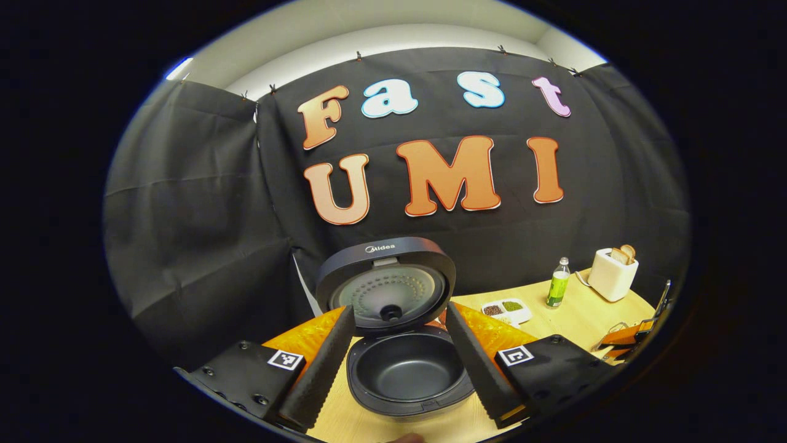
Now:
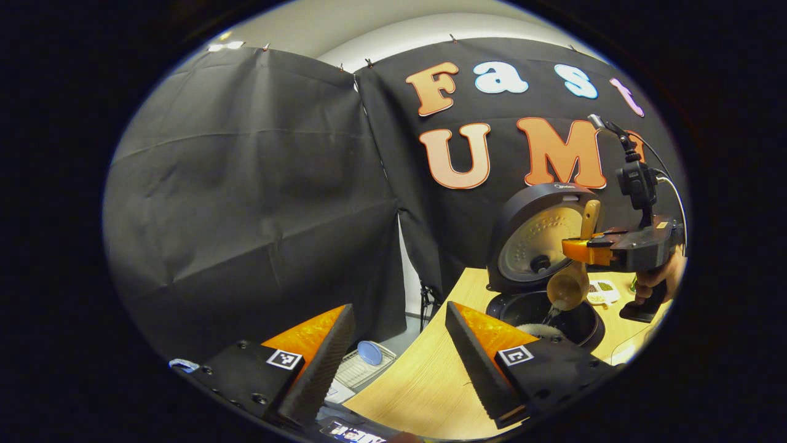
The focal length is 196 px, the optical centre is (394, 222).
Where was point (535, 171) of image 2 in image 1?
[416, 200]
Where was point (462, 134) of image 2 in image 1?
[341, 167]
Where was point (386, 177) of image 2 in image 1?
[276, 214]
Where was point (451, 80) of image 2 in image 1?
[338, 107]
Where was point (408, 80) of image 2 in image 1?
[300, 109]
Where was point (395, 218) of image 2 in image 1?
[289, 257]
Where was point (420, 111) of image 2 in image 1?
[305, 144]
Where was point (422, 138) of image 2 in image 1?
[306, 173]
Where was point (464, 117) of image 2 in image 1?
[345, 148]
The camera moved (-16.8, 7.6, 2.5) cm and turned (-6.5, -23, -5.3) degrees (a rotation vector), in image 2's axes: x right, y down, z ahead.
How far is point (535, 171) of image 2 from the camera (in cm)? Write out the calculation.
In image 1: (416, 200)
Lens distortion: too large to triangulate
Estimated depth ≈ 58.5 cm
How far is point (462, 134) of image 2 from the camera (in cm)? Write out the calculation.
In image 1: (341, 167)
Lens distortion: too large to triangulate
Estimated depth ≈ 72.1 cm
